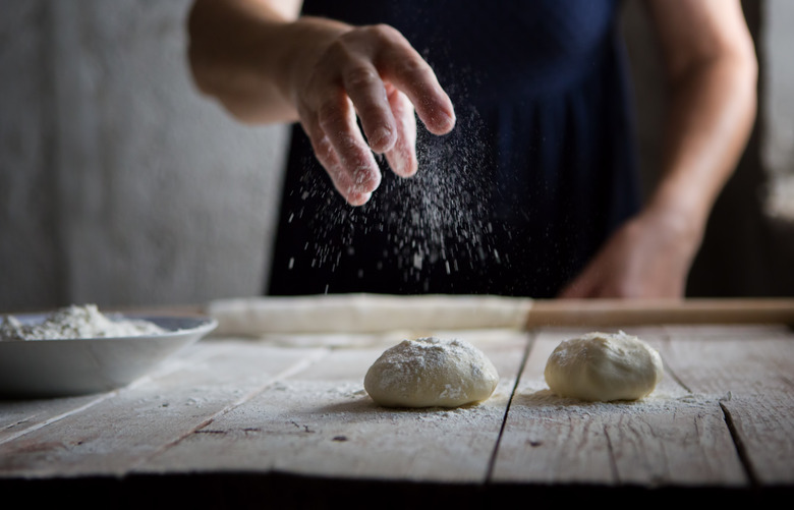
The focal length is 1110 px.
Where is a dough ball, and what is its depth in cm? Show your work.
Pixel: (431, 375)
Edges: (364, 378), (496, 372)
Apparent size = sqrt((496 - 364)^2 + (378 - 372)^2) = 132 px
True size ≈ 8.5 cm
Distance = focal length * true size / apparent size = 1110 * 8.5 / 132 = 71.5 cm
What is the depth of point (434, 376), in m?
0.71
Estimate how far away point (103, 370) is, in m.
0.77
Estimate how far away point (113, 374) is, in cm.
78.2
